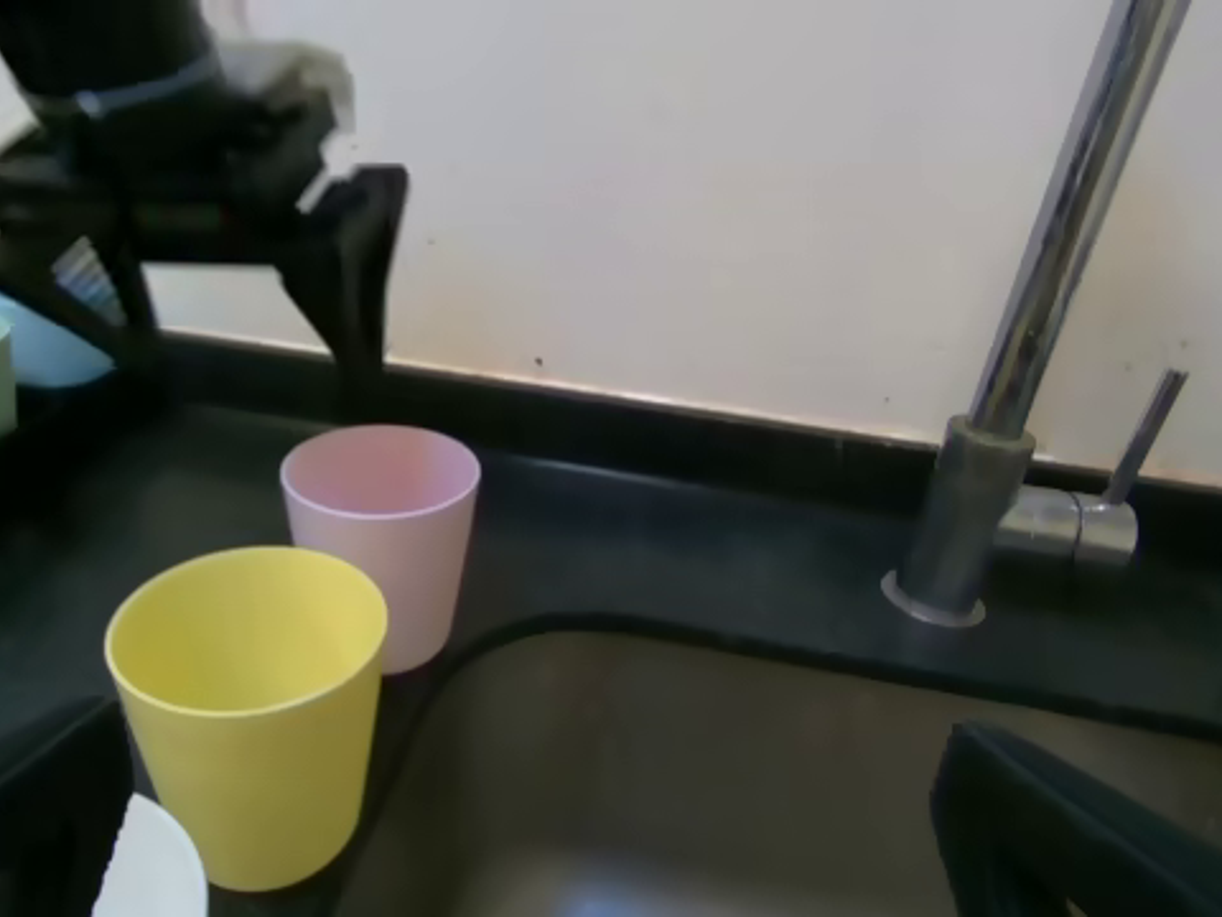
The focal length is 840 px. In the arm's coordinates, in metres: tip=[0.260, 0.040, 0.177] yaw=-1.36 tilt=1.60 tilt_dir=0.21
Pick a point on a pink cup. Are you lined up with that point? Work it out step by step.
Pink cup: pixel (383, 533)
Where the gripper would land if it went straight down: below the image
Error right in the image ≈ -0.054 m
Error up in the image ≈ 0.177 m
Image right, in the arm's axes = (cos(yaw), sin(yaw)) = (cos(-1.36), sin(-1.36)) = (0.209, -0.978)
Image up, in the arm's axes = (-sin(yaw), cos(yaw)) = (0.978, 0.209)
Move = error right × image right + error up × image up = -0.054 × (0.209, -0.978) + 0.177 × (0.978, 0.209) = (0.162, 0.090) m
New position = tip + move = (0.260, 0.040) + (0.162, 0.090) = (0.422, 0.130) m
Distance to move = √(0.162² + 0.090²) = 0.185 m
Lined up (within 0.02 m)? 0.185 ≥ 0.02, so no
